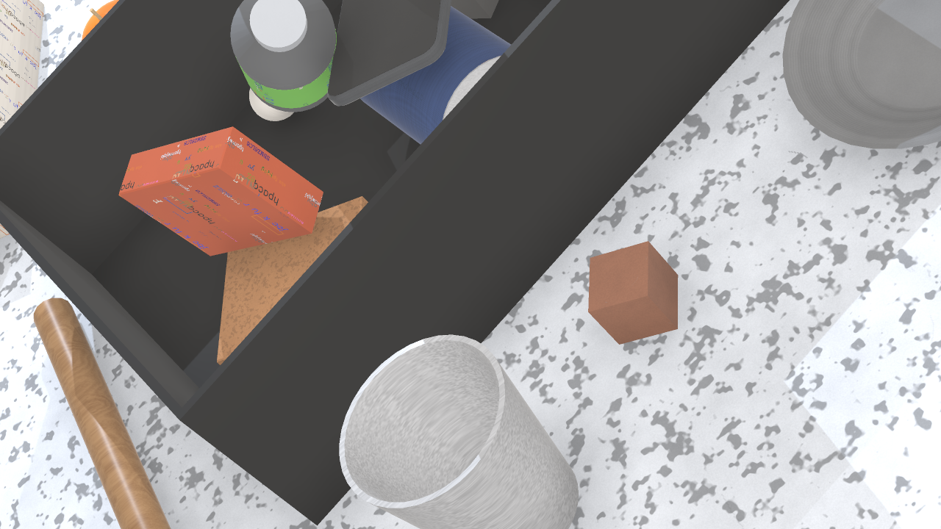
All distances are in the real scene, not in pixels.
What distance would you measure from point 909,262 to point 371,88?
310mm

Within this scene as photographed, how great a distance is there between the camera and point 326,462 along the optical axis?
1115 millimetres

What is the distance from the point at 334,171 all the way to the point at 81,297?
0.191 meters

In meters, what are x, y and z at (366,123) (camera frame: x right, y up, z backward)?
(-0.062, 0.085, -1.280)

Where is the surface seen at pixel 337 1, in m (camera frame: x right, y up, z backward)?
(-0.084, 0.166, -1.355)

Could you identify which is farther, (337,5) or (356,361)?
(337,5)

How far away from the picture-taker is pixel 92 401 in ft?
4.080

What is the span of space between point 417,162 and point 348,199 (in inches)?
7.80

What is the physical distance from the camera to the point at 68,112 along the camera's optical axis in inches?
50.52

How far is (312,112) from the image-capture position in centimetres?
131.3

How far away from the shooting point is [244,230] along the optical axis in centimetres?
120.6

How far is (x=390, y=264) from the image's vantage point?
107.9 centimetres

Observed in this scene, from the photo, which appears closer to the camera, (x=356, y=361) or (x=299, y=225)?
(x=356, y=361)

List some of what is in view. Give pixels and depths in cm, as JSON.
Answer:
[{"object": "bottle", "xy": [285, 51], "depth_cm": 115.1}, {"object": "box", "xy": [221, 192], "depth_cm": 117.1}]

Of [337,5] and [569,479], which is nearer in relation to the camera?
[569,479]

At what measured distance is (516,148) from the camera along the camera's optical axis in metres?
1.091

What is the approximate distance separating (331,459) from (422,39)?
9.02 inches

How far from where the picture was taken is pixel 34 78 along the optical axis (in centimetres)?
149.3
